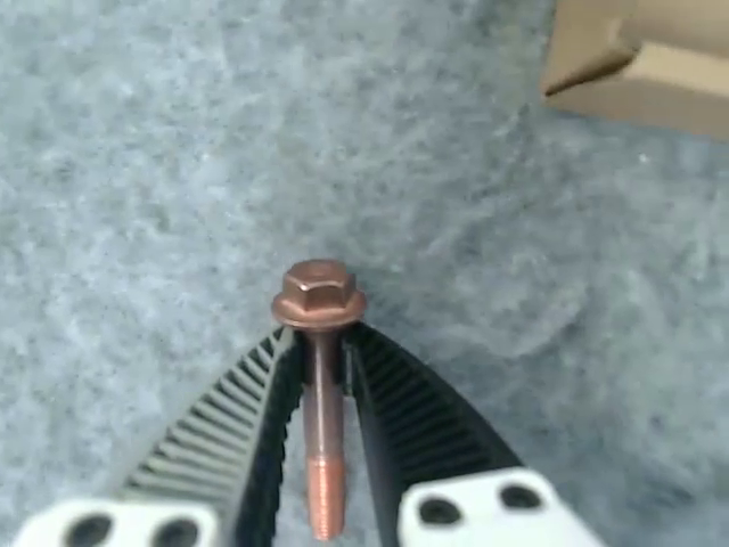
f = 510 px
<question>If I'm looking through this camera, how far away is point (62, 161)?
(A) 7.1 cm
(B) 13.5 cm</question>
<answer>B</answer>
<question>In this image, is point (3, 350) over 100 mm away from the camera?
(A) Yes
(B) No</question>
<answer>A</answer>
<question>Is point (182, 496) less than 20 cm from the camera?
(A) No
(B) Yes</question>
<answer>B</answer>
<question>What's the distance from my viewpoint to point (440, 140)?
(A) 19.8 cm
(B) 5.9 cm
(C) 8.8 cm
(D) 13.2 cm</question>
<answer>D</answer>
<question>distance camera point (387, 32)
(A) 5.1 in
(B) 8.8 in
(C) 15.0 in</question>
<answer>A</answer>
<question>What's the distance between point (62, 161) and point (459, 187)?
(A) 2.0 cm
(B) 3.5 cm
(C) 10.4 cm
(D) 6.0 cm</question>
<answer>C</answer>
